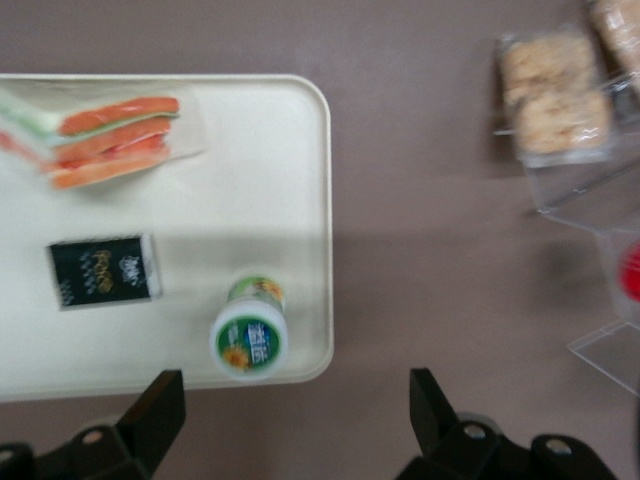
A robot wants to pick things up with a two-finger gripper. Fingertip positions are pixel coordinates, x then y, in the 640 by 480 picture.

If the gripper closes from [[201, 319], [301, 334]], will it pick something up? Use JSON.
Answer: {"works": true}

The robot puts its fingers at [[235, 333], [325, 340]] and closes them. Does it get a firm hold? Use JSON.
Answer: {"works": false, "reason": "finger_hits_object"}

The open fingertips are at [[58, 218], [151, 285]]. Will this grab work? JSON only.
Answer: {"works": false, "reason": "finger_hits_object"}

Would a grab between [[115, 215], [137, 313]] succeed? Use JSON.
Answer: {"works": true}

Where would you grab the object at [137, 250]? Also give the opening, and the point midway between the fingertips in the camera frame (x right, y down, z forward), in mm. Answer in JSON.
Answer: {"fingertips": [[102, 223], [120, 309]], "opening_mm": 76, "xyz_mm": [-178, 23, 321]}

